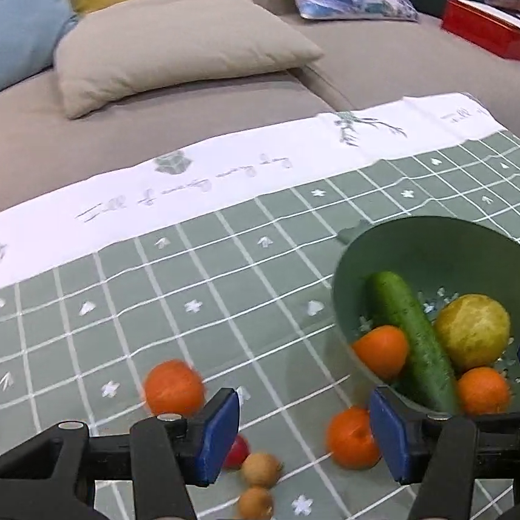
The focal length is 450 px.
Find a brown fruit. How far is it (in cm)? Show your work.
Location: (259, 469)
Endpoints: (240, 467), (281, 472)
Apparent size = sqrt((281 - 240)**2 + (472 - 467)**2) = 41 px
True size ~ 2.8 cm
Depth = focal length * true size / apparent size = 450 * 2.8 / 41 = 30.7 cm
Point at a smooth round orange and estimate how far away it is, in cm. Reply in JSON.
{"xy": [350, 442], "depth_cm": 29.4}
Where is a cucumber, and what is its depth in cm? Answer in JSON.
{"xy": [394, 304], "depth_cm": 35.2}
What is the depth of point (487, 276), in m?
0.392
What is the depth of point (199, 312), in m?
0.399
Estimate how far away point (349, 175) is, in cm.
55.6
